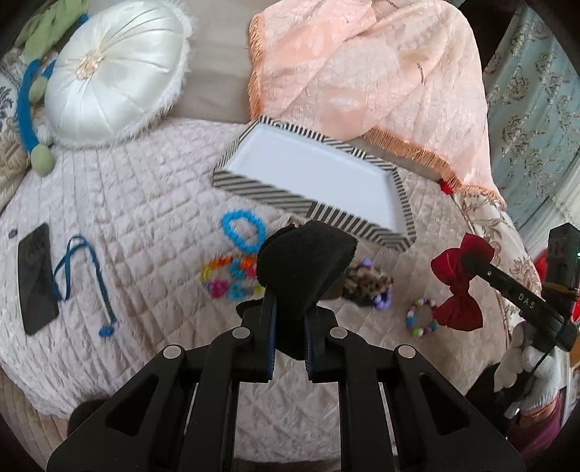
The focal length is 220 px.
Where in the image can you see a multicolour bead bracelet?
[421,321]

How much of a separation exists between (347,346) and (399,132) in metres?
0.569

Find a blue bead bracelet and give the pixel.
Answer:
[243,230]

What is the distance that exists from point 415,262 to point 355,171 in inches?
8.90

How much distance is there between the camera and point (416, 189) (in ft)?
1.663

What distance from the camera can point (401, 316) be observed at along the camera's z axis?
0.263 metres

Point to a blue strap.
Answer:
(67, 264)

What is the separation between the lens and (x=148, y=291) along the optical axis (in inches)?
7.94

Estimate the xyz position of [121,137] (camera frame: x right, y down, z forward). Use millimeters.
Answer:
(-324, -196, 317)

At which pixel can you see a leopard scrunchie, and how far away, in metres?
[366, 287], 0.251 metres

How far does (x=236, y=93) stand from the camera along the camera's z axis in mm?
446

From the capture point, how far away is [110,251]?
0.207m

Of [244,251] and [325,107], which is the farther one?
[325,107]

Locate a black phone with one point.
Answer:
[34, 280]

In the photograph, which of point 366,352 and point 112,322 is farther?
point 112,322

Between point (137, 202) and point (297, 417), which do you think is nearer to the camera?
point (297, 417)

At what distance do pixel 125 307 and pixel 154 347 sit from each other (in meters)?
0.051

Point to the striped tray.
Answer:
(312, 206)

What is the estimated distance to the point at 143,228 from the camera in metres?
0.246

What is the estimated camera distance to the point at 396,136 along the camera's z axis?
0.480m

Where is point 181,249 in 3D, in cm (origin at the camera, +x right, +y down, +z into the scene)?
(-12.5, 1.4, 24.6)

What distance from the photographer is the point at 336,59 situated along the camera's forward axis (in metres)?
0.382

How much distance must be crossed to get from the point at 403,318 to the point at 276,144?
0.388 m
